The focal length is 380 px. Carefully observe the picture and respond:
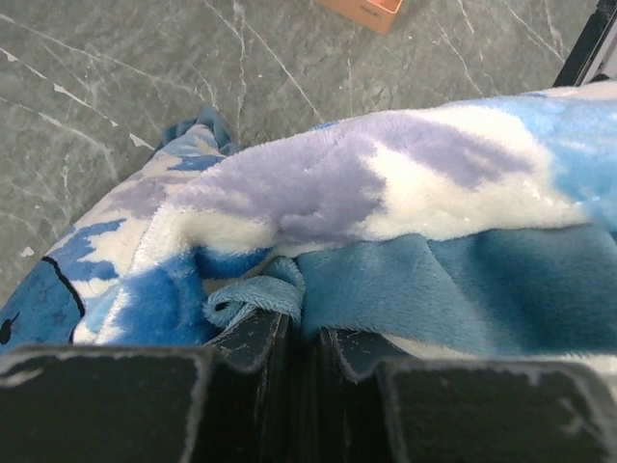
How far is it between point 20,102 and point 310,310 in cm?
53.2

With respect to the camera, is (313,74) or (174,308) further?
(313,74)

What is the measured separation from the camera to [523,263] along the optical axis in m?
0.117

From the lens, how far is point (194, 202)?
11.4 centimetres

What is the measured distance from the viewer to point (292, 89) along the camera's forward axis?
1.642 ft

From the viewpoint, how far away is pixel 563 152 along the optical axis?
112mm

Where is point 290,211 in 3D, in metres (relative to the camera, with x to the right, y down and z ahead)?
(-0.005, -0.007, 0.119)

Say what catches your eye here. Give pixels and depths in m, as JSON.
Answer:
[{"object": "pillowcase", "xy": [386, 184], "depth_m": 0.116}]

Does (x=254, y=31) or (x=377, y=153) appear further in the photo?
(x=254, y=31)

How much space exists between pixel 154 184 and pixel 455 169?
27.1 centimetres

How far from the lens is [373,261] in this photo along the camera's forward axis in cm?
11.7

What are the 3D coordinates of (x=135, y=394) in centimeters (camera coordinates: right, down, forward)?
(-1.6, 1.4, 3.4)

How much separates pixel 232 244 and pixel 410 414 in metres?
0.093

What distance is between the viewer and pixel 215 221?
115mm

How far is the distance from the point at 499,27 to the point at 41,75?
25.07 inches

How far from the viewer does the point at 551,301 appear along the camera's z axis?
0.108 m

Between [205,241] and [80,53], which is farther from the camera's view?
[80,53]

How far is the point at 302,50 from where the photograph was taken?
514 mm
